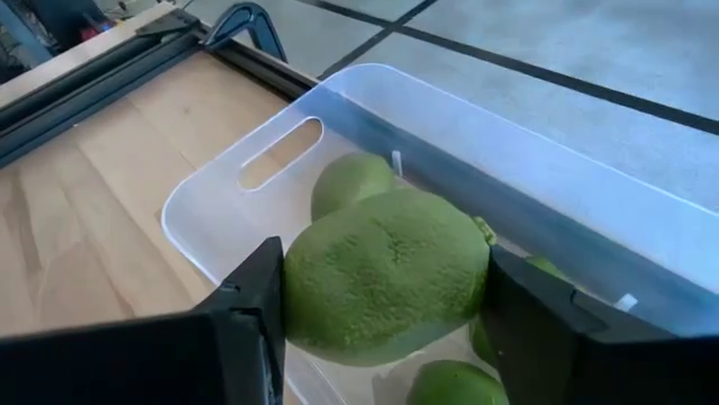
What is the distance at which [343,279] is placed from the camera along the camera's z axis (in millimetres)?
86

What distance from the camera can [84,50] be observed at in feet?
1.542

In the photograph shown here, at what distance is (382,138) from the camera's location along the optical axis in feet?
0.832

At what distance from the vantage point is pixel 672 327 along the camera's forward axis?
0.159m

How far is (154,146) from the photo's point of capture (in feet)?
1.059

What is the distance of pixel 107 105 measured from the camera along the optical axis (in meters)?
0.381

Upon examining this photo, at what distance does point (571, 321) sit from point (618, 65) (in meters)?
1.740

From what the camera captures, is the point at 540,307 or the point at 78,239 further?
the point at 78,239

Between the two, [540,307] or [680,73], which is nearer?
[540,307]

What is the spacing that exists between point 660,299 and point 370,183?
0.145m

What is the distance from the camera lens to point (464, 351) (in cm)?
17.7

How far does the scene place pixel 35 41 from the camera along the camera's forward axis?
4.713ft

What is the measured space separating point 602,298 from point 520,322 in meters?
0.124

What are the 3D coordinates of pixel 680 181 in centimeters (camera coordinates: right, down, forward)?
(95.6, -6.5, 107.6)

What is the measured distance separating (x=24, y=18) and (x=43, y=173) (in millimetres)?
1716

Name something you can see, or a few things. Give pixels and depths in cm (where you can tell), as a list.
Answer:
- olive-green fruit (388, 276): 8.6 cm
- clear tub (215, 191)

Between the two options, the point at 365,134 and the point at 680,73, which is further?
the point at 680,73

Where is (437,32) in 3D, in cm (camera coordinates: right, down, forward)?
(37.6, -83.0, 175.9)
